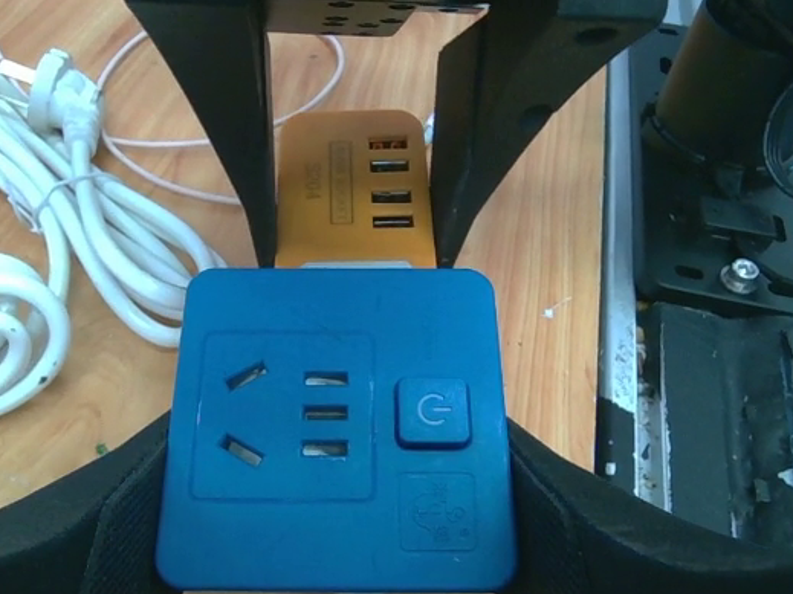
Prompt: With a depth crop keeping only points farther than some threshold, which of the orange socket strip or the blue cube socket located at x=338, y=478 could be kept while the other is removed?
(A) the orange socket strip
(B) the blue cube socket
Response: A

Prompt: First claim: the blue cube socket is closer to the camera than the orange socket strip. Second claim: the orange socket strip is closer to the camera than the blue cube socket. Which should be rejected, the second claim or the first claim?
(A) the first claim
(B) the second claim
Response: B

